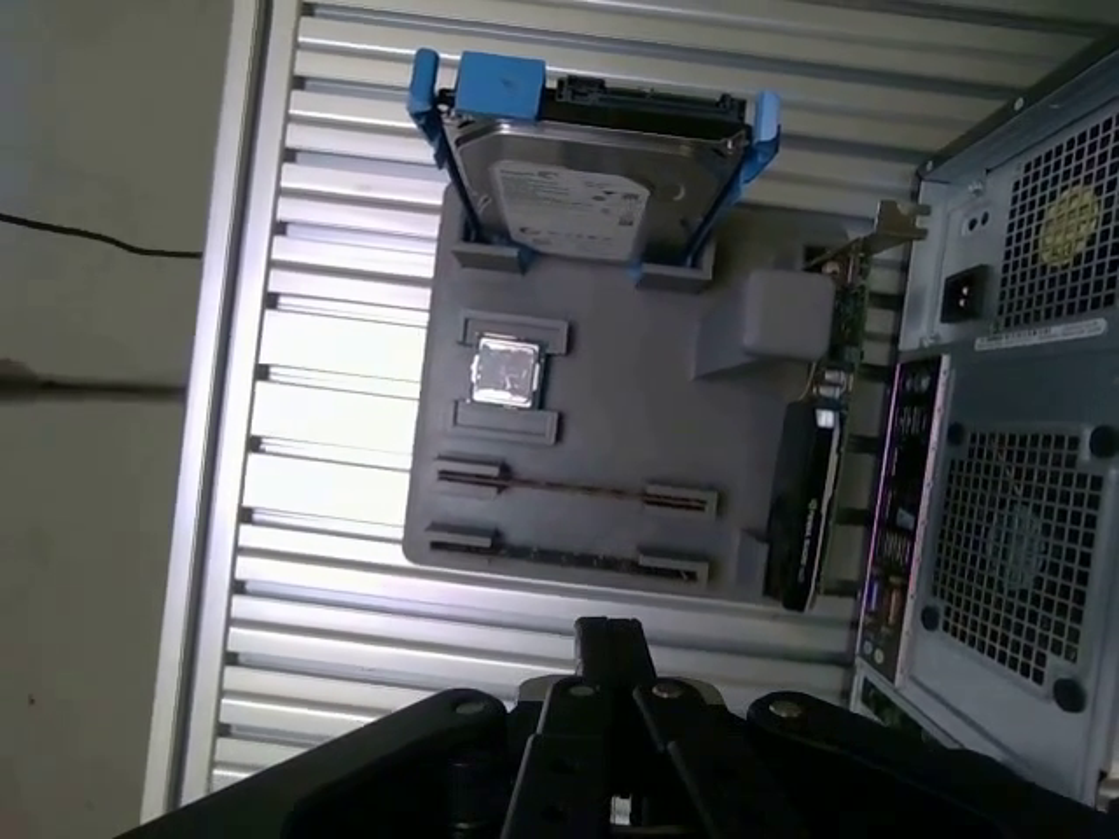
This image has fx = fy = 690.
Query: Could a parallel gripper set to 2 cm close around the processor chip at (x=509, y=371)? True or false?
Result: False
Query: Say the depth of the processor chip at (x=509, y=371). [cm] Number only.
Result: 35.5
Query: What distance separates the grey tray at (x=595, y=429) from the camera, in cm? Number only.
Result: 36.6
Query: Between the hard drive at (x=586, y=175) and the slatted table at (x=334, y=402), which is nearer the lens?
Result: hard drive
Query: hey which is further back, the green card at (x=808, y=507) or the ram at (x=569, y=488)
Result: ram
